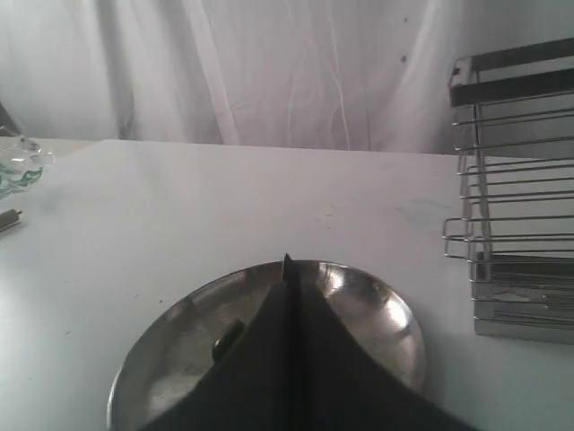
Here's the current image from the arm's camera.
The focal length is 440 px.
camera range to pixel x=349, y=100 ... 90.1cm
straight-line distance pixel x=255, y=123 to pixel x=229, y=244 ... 54.8cm
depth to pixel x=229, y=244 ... 60.2cm
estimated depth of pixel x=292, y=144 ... 103.8cm
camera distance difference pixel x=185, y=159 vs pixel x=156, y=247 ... 35.5cm
